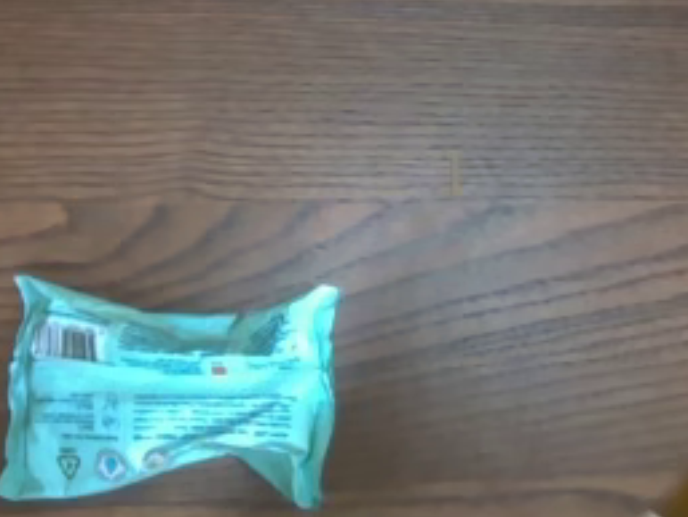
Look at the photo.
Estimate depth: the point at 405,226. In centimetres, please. about 37 cm
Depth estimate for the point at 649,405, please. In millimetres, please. about 372 mm
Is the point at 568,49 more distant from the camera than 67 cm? no
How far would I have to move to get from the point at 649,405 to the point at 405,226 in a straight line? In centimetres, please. about 13 cm
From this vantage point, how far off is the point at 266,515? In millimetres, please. about 347 mm
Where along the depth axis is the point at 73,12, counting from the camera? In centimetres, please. about 37 cm
